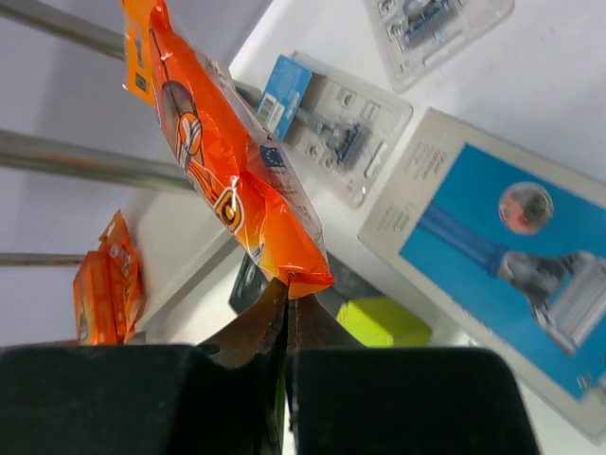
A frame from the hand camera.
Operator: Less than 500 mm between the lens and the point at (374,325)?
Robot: Yes
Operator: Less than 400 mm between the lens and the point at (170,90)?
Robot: Yes
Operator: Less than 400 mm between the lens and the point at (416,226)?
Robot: Yes
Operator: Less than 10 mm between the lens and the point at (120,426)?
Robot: No
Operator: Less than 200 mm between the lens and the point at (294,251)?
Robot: Yes
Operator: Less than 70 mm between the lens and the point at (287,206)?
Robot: No
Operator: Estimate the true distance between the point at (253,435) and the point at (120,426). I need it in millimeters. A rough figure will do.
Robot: Approximately 35 mm
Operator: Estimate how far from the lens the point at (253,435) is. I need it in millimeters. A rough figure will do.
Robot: Approximately 59 mm
